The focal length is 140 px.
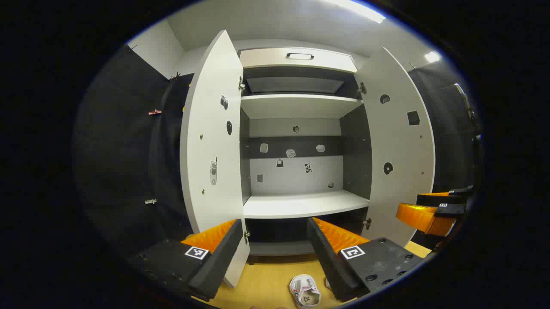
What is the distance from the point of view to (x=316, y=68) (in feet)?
1.408

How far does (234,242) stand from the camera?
0.110 m

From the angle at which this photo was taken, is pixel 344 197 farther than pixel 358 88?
Yes

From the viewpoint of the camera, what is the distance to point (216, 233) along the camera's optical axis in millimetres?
104

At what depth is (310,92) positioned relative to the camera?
666 mm

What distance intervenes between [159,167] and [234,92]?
82.2 centimetres

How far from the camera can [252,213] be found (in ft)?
1.362

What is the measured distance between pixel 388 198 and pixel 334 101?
44.5 cm

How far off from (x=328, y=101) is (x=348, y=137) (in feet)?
0.798

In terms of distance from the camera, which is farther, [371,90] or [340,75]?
[340,75]

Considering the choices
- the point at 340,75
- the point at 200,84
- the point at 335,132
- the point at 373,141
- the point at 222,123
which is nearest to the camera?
the point at 200,84

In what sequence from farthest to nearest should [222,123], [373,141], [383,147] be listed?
[373,141]
[383,147]
[222,123]

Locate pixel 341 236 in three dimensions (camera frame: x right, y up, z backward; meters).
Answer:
(0.058, -0.079, -0.089)

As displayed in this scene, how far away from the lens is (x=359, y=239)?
7.8 cm

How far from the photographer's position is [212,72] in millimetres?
200

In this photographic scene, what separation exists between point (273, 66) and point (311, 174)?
59.7cm

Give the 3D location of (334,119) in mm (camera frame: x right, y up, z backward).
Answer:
(336, 232, -684)

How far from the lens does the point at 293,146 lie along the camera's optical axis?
2.239 feet

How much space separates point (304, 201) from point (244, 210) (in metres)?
0.244

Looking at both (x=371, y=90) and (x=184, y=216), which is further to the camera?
(x=184, y=216)

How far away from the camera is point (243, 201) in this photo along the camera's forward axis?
502 mm

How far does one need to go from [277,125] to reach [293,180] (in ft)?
1.082

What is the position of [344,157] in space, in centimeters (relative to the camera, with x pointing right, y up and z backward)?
(36.9, -0.3, -65.7)
